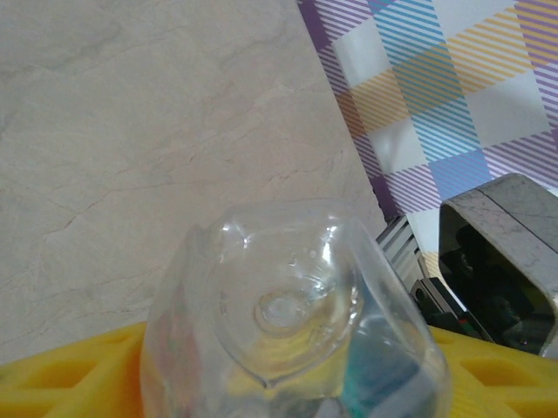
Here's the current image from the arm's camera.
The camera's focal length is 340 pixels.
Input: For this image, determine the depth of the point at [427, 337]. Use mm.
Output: ~78 millimetres
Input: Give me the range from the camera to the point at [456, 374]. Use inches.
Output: ~2.5 inches
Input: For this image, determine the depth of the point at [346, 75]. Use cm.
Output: ~62.5 centimetres
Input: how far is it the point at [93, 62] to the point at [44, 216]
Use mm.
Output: ~155 millimetres
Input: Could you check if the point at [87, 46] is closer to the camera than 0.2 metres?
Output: no
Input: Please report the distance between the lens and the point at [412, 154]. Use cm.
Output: ~61.1 centimetres
